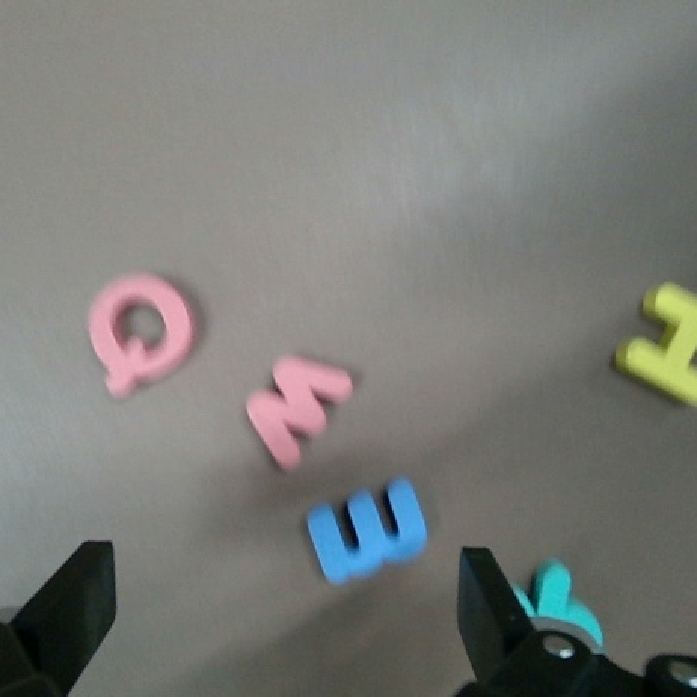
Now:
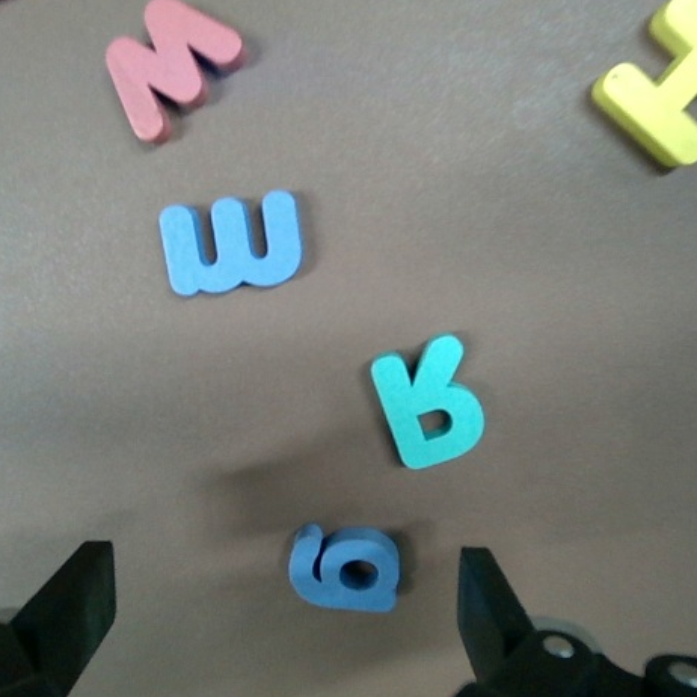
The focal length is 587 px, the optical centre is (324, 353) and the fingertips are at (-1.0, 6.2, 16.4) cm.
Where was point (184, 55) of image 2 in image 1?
[308, 396]
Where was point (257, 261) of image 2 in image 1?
[392, 542]
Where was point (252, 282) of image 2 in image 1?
[391, 561]
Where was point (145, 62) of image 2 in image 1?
[278, 407]
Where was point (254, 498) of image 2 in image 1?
out of view
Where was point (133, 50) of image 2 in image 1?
[267, 399]
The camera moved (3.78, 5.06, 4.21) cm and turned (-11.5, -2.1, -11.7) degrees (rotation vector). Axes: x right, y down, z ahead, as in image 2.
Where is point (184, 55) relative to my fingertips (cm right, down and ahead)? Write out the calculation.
Same point in image 1: (308, 396)
Lens distortion: small
With the camera's turn undone = (308, 396) rotated by (11.5, 2.1, 11.7) degrees = (333, 277)
Shift in y = 277 − 55 = 222 px
Pixels from centre = 277 − 353 = -76 px
Depth = (focal length × move down − pixels from centre × move ahead) / shift = (587 × 5.06 − (-76) × 4.21) / 222 = (2970.22 − (-319.96)) / 222 = 3290.18 / 222 = 14.8 cm
Right of the camera = (x − centre x) × depth / focal length = (184 − 324) × 14.8 / 587 = -3.5 cm
Down from the camera = (y − centre y) × depth / focal length = (55 − 353) × 14.8 / 587 = -7.5 cm
Offset = (right, down, depth) − fingertips = (-3.5, -7.5, 14.8) − (-1.0, 6.2, 16.4) = (-2.5, -13.7, -1.6) cm
Is that point where the fingertips would close? no
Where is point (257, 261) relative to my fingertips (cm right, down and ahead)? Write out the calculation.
Same point in image 1: (392, 542)
Lens distortion: small
With the camera's turn undone = (392, 542) rotated by (11.5, 2.1, 11.7) degrees = (384, 431)
Shift in y = 431 − 261 = 170 px
Pixels from centre = 431 − 353 = 78 px
Depth = (focal length × move down − pixels from centre × move ahead) / shift = (587 × 5.06 − 78 × 4.21) / 170 = (2970.22 − 328.38) / 170 = 2641.84 / 170 = 15.5 cm
Right of the camera = (x − centre x) × depth / focal length = (257 − 324) × 15.5 / 587 = -1.8 cm
Down from the camera = (y − centre y) × depth / focal length = (261 − 353) × 15.5 / 587 = -2.4 cm
Offset = (right, down, depth) − fingertips = (-1.8, -2.4, 15.5) − (-1.0, 6.2, 16.4) = (-0.8, -8.6, -0.9) cm
Is that point where the fingertips would close? no
